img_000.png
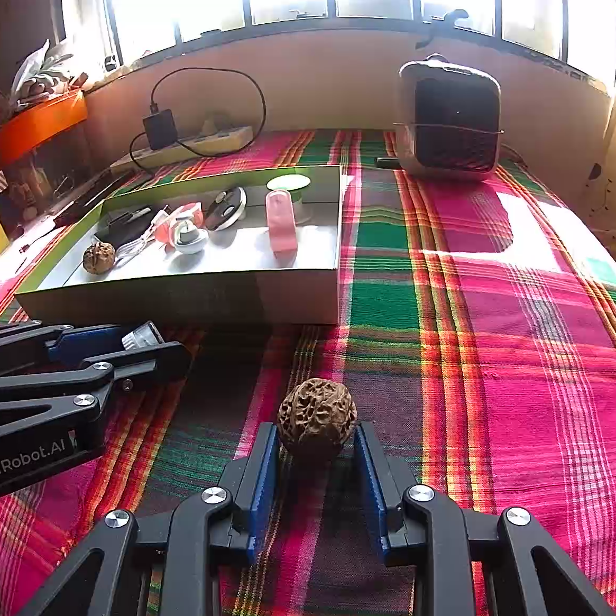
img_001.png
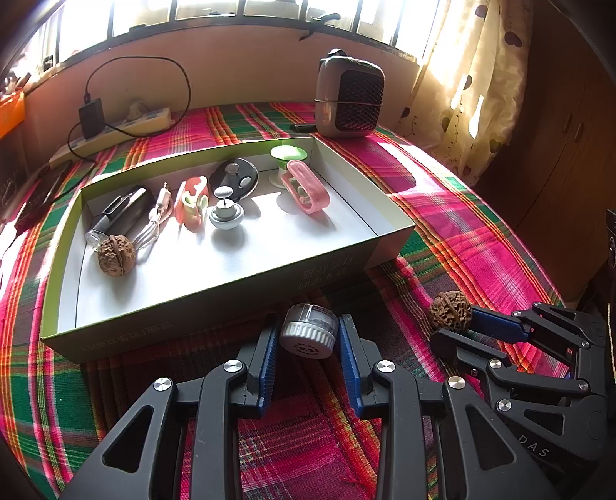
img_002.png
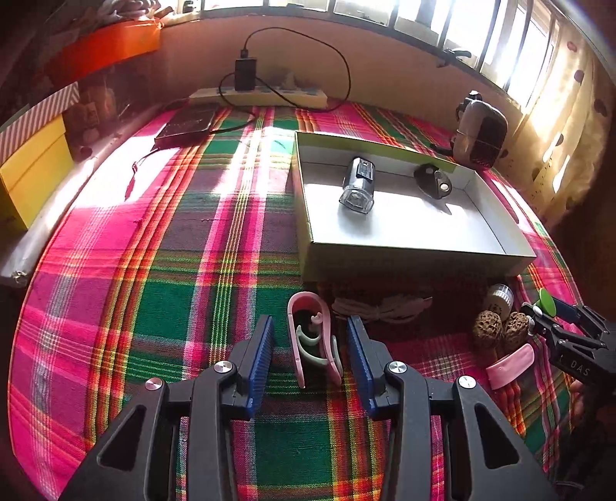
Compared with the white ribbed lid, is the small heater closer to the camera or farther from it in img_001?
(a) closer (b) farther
b
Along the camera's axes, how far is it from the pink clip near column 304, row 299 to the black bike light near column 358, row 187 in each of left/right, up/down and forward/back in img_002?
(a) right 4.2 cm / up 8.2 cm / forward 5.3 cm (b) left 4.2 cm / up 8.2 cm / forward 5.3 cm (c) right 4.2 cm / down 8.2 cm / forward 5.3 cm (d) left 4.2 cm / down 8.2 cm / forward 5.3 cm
a
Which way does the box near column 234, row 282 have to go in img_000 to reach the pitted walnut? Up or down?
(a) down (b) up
a
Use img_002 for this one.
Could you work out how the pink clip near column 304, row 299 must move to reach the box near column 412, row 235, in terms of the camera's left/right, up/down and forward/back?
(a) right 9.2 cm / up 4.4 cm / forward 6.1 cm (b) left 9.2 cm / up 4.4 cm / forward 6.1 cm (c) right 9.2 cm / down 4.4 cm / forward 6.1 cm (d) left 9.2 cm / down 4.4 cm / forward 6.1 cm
a
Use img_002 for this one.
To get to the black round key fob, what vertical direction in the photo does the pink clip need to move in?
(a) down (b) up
b
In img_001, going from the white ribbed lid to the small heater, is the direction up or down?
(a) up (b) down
a
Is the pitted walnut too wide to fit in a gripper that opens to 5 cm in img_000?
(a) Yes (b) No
b
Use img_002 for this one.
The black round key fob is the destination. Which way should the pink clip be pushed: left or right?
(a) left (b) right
b
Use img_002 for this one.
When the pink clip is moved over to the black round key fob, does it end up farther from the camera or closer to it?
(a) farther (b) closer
a
